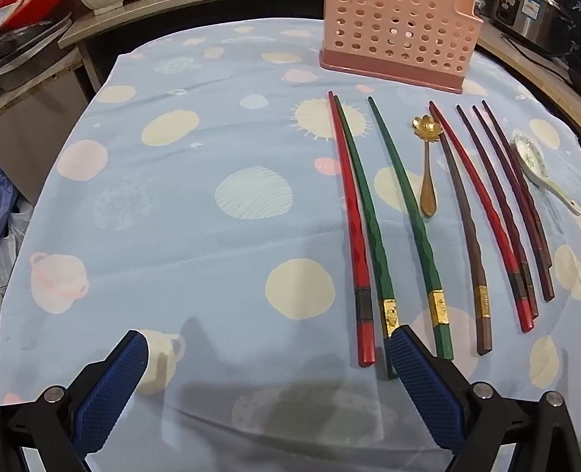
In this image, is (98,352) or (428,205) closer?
(98,352)

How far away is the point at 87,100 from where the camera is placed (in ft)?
1.681

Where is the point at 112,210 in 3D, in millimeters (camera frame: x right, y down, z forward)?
(-120, -18, 176)

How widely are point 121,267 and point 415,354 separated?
15.7cm

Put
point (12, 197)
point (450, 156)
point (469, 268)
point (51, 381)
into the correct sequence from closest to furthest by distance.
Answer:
point (51, 381), point (469, 268), point (450, 156), point (12, 197)

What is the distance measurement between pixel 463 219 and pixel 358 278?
9.5 cm

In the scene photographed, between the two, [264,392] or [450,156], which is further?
[450,156]

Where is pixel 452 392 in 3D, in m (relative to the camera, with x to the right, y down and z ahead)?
(0.047, 0.044, 0.067)

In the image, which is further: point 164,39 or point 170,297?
point 164,39

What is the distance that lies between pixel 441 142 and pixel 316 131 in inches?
4.45

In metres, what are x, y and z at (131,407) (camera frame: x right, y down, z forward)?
(-0.075, 0.083, 0.110)

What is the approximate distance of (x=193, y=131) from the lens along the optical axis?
0.225 meters

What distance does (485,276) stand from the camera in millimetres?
152

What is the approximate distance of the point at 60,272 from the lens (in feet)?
0.476

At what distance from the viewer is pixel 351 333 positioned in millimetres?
138

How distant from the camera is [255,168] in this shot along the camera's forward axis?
0.657 ft

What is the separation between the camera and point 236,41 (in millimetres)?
355

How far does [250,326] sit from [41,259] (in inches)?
5.76

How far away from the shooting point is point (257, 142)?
0.216 meters

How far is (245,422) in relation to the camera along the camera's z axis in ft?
0.367

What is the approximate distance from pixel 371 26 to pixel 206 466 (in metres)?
0.381

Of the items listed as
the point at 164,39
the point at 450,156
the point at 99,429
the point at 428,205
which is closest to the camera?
the point at 99,429

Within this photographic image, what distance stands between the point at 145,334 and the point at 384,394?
0.122 meters
